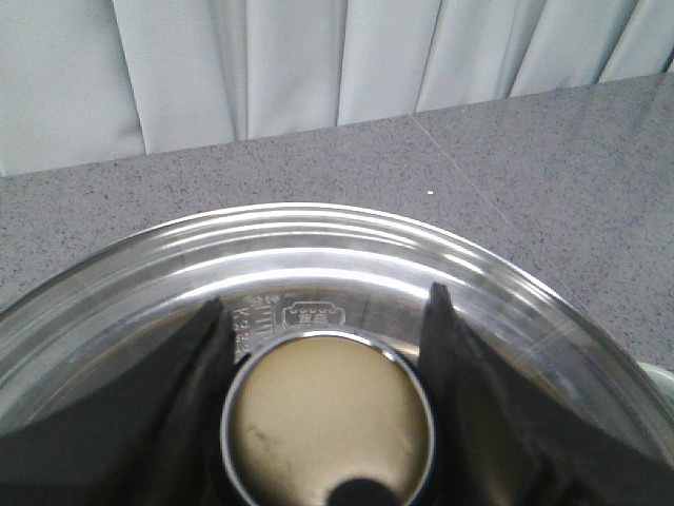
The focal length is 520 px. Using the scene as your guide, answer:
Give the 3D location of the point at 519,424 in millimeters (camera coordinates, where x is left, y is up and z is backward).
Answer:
(-27, -29, -76)

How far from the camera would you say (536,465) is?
70 mm

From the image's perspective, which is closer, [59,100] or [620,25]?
[59,100]

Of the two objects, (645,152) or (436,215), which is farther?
(645,152)

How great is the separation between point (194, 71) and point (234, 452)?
398 millimetres

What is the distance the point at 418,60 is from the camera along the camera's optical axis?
521 millimetres

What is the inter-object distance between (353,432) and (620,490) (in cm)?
4.3

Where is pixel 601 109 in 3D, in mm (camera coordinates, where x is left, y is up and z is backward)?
(-306, 140, -605)

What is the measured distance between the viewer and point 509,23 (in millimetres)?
539

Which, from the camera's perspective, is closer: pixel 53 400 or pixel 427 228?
pixel 53 400

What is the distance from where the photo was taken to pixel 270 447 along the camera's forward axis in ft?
0.290

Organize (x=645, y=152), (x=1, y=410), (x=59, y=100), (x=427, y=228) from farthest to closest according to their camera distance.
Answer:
(x=645, y=152)
(x=59, y=100)
(x=427, y=228)
(x=1, y=410)

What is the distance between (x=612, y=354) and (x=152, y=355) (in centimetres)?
13.4

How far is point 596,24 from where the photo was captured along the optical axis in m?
0.586

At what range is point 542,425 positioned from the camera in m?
0.076

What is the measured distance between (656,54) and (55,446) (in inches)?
30.87

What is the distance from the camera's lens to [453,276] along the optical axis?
179 mm

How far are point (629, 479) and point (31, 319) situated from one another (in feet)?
0.513

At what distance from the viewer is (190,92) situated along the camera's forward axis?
1.461 feet

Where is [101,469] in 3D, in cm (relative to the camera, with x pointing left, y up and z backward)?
(2.8, -2.9, -6.2)

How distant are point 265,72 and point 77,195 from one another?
19.1cm

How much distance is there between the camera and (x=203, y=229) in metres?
0.175

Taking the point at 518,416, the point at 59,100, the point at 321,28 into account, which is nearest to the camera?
the point at 518,416
